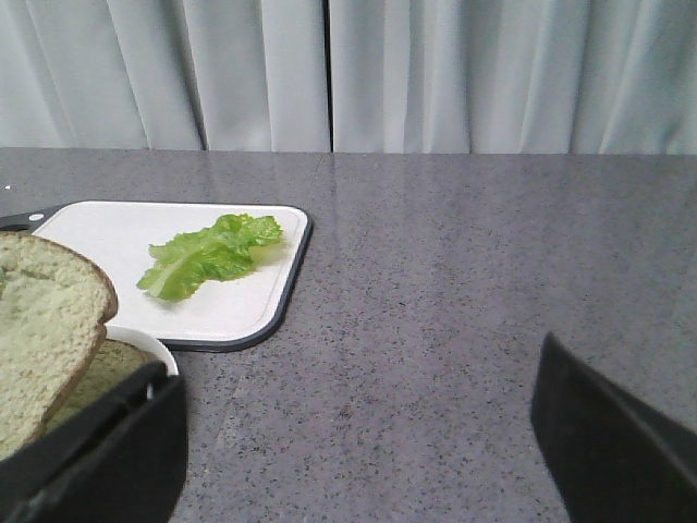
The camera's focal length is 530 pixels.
How far must the arm move sideways so the gripper is aligned with the lettuce at 214,253 in cm?
13.5 cm left

How far must the arm move sideways so the gripper is aligned with the bread at 59,300 in cm?
18.5 cm left

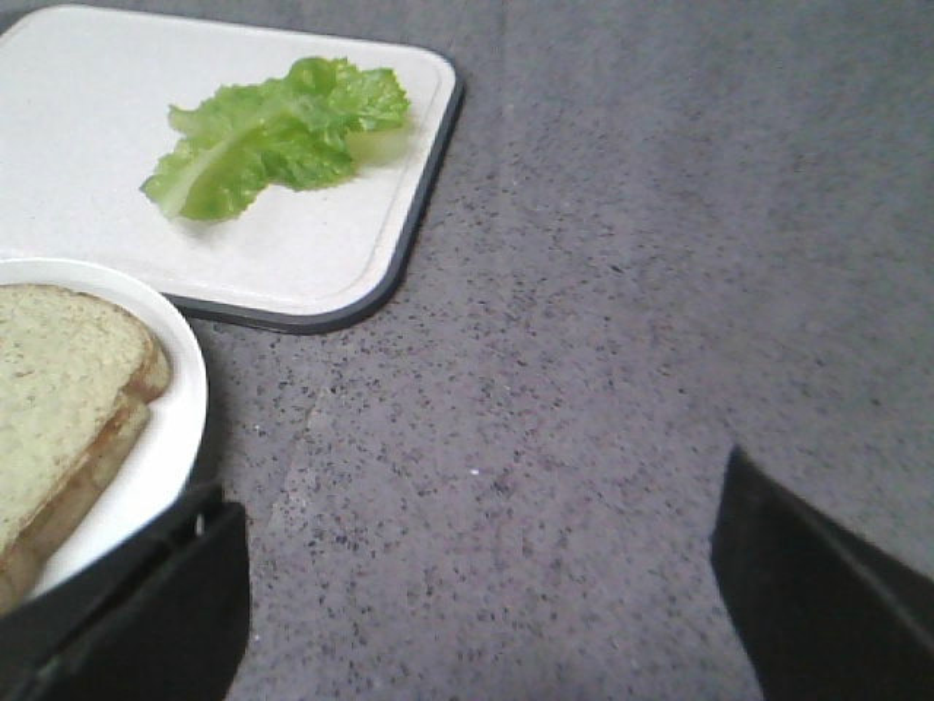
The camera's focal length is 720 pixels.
How far must the arm move sideways so the gripper is aligned with the lettuce at 280,130 in cm?
10.2 cm left

How far must the arm move sideways so the gripper is aligned with the plate at 153,473 in cm?
11.9 cm left

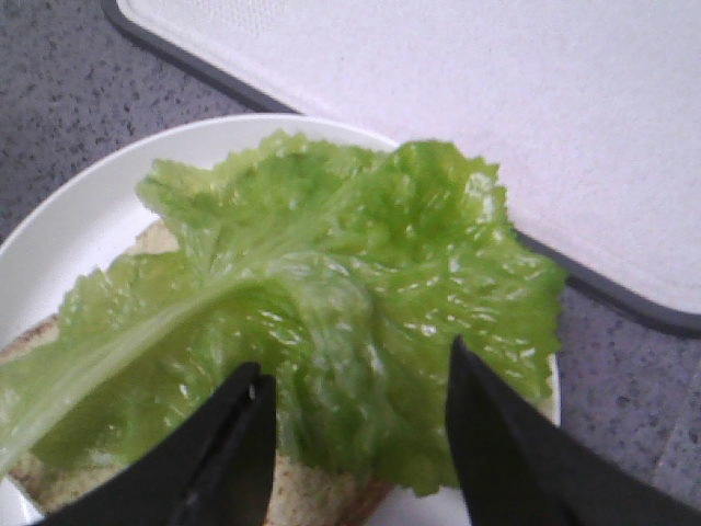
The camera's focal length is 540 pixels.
How far must the arm move sideways so the gripper is aligned with the plate at 93,218 in cm?
9.5 cm left

How far must the arm move sideways so the gripper is aligned with the lettuce at 330,263 in cm?
0.8 cm left

